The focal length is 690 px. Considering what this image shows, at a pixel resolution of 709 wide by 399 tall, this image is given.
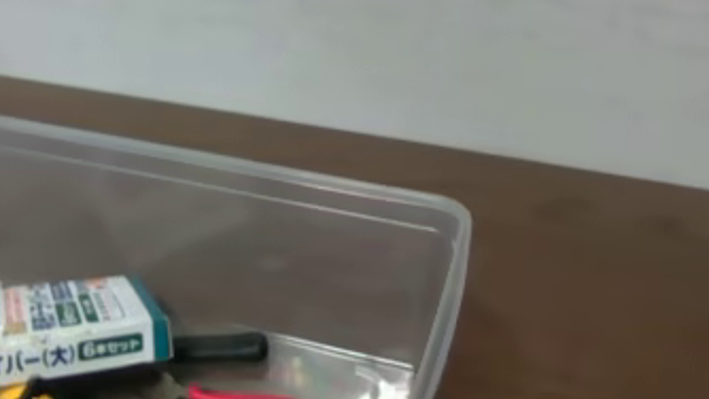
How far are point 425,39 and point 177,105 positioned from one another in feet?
0.83

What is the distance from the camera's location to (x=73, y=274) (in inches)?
16.03

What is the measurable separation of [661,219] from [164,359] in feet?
1.27

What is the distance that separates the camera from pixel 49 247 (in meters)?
0.40

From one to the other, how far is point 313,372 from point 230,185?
105mm

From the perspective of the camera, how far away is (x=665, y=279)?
45.2 cm

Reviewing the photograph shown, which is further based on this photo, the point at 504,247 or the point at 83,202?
the point at 504,247

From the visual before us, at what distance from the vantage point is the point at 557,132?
23.14 inches

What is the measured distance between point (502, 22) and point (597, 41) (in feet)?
0.25

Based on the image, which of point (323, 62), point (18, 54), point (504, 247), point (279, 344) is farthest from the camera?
point (18, 54)

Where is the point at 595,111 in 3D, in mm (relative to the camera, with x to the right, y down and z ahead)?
(202, -73, 570)

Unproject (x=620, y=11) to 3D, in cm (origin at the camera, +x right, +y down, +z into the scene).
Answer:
(20.6, -14.5, 52.9)

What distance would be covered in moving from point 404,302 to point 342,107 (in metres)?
0.32

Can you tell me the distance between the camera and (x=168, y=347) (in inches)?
12.76

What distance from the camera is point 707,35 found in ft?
1.70

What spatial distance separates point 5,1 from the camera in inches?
27.24

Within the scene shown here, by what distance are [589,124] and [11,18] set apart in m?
0.56

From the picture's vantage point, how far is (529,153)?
60.4 centimetres

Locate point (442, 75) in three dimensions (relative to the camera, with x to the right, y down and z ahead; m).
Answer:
(0.076, -0.106, 0.594)

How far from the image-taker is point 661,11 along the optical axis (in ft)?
1.71

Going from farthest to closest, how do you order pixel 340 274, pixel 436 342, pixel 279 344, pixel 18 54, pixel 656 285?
pixel 18 54
pixel 656 285
pixel 279 344
pixel 340 274
pixel 436 342

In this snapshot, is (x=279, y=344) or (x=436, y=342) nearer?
(x=436, y=342)

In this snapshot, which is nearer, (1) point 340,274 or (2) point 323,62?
(1) point 340,274
